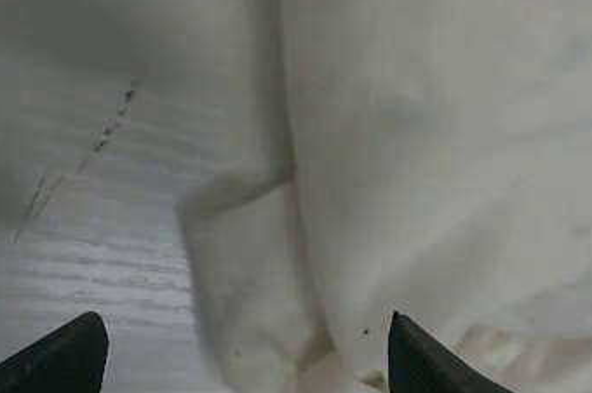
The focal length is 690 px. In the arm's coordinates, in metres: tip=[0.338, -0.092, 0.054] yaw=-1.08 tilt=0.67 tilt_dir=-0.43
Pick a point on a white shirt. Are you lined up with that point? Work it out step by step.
White shirt: at (549, 139)
Where the gripper would land if lowered vertically: (163, 247)
Gap right in the picture ≈ 0.140 m
Gap up in the picture ≈ 0.008 m
Picture right, in the arm's axes = (cos(yaw), sin(yaw)) = (cos(-1.08), sin(-1.08)) = (0.471, -0.882)
Picture up, in the arm's axes = (-sin(yaw), cos(yaw)) = (0.882, 0.471)
Move = gap right × picture right + gap up × picture up = 0.140 × (0.471, -0.882) + 0.008 × (0.882, 0.471) = (0.073, -0.120) m
New position = tip + move = (0.338, -0.092) + (0.073, -0.120) = (0.411, -0.212) m
Length of the move = √(0.073² + (-0.120)²) = 0.140 m
Lined up (within 0.02 m)? 0.140 ≥ 0.02, so no
